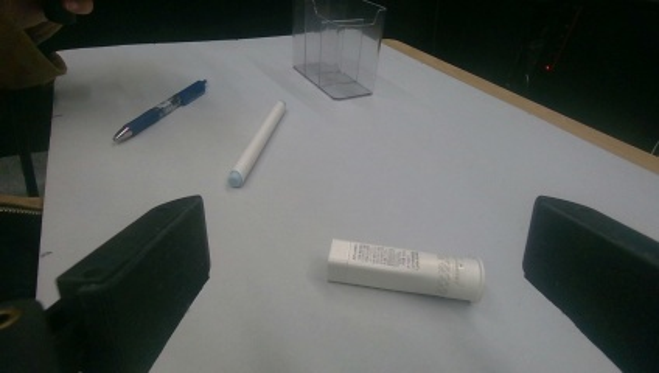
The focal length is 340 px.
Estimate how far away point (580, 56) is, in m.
1.637
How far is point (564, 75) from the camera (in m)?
1.726
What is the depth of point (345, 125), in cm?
36.6
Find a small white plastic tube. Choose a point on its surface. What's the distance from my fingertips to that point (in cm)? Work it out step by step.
Where the fingertips would meet: pixel (356, 205), depth ≈ 11.2 cm
Small white plastic tube: pixel (401, 269), depth ≈ 19.1 cm
Forward = object depth - fingertip depth = 19.1 - 11.2 = 7.9 cm
Right of the fingertips ≈ 3.2 cm
Down from the fingertips ≈ 4.1 cm
Distance = sqrt(forward^2 + right^2 + down^2) = sqrt(7.9^2 + 3.2^2 + 4.1^2) = 9.5 cm
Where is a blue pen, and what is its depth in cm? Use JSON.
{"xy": [185, 97], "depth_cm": 37.4}
